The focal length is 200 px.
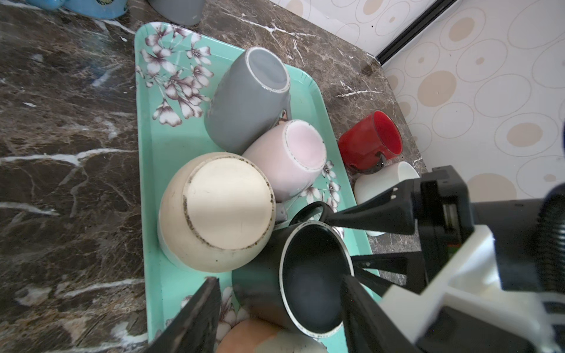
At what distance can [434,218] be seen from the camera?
0.428 ft

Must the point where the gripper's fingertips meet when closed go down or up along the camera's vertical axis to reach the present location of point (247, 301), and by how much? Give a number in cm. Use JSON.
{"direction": "down", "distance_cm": 6.1}

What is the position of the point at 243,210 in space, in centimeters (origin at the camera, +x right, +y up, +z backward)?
(-2.7, -2.3, -14.3)

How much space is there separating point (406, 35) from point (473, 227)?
828mm

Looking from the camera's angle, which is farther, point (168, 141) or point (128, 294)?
point (168, 141)

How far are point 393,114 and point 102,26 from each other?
69.0cm

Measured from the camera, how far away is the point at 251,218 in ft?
0.473

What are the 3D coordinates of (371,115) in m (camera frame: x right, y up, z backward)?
(0.161, 0.100, -0.347)

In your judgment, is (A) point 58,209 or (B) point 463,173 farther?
(B) point 463,173

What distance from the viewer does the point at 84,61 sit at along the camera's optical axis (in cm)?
20.9

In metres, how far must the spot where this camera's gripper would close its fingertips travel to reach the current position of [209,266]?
0.060

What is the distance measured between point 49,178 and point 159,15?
24.3 centimetres

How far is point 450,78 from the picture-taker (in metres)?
0.622

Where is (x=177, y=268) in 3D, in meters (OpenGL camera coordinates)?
(-0.099, -0.083, -0.190)

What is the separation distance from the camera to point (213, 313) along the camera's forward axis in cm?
9.0

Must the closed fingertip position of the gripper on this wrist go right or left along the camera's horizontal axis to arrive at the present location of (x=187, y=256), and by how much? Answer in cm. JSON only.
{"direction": "left", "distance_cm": 6.1}

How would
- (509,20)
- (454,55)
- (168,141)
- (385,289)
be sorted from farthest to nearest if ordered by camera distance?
(454,55), (509,20), (168,141), (385,289)

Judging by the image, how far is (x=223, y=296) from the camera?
0.665 feet

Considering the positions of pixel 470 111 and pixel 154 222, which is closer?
pixel 154 222

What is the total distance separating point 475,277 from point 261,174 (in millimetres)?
139

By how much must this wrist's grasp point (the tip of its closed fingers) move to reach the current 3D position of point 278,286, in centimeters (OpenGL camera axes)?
(-0.1, -2.5, -4.8)

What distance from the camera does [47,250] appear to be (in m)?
0.152

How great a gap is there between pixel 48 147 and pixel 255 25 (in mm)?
374

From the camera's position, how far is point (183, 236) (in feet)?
0.411

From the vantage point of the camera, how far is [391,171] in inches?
12.84

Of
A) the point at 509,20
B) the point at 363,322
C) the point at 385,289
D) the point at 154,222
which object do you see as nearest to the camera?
the point at 363,322

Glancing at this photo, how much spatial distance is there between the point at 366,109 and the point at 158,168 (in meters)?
0.511
